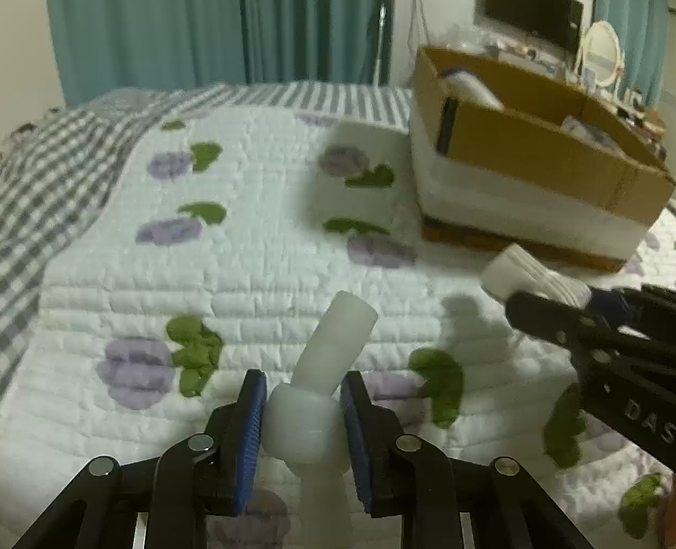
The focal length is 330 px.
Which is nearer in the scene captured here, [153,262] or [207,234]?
[153,262]

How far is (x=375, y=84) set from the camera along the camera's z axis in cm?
185.8

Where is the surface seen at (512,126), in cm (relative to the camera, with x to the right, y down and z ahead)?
(10.3, -8.7, 16.1)

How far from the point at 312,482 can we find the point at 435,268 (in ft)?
0.520

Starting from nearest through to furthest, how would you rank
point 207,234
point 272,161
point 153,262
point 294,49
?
point 153,262 → point 207,234 → point 272,161 → point 294,49

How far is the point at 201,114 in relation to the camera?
311 millimetres

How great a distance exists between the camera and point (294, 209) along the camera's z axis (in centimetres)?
24.2

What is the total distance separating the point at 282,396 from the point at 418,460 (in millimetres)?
51

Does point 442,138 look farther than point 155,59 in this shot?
No

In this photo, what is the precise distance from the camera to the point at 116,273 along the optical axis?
168 mm

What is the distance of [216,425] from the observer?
80 millimetres

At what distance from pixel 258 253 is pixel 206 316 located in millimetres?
51

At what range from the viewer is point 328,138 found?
310 millimetres

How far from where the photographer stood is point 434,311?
0.180 m

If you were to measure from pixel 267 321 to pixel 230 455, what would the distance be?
104mm

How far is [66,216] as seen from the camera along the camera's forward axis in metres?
0.216

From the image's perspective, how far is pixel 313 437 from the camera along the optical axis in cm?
9.3

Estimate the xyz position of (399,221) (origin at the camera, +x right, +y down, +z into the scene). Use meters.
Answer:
(0.049, -0.042, 0.255)

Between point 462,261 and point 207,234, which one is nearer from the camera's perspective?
point 207,234

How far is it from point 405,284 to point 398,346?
0.138 ft

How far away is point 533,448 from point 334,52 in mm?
2199

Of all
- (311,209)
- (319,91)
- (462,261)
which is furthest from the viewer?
(319,91)

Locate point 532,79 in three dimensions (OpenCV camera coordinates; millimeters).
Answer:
(220, -215, 273)
